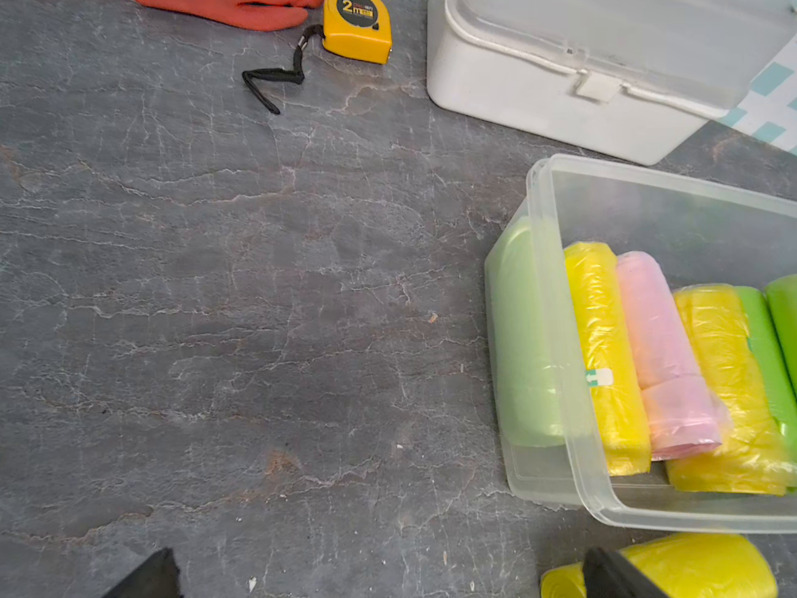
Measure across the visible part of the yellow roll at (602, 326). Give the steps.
True size ≈ 14.6 cm
Endpoints: (586, 242), (632, 474)
Apparent size = √((632 - 586)² + (474 - 242)²) = 237 px
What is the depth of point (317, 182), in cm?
31.1
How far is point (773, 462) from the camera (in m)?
0.254
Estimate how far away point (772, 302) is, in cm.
31.0
